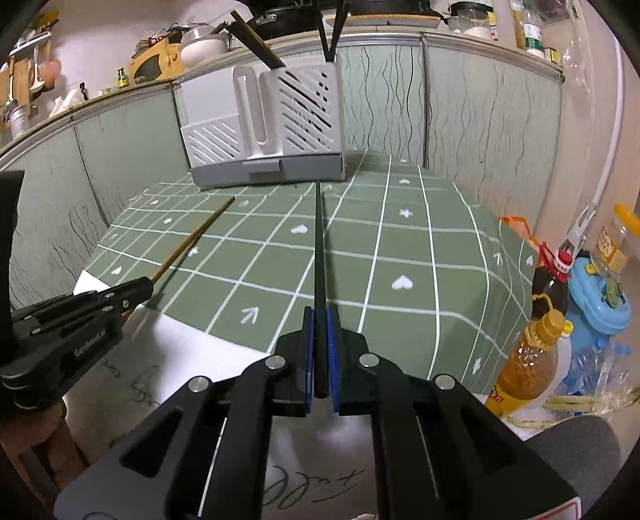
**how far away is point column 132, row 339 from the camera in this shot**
I'd say 140 mm.

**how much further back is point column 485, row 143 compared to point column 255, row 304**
Point column 485, row 143 sits 339 mm further back.

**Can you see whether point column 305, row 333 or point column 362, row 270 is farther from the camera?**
It's point column 362, row 270.

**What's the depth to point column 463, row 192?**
Roughly 271 mm.

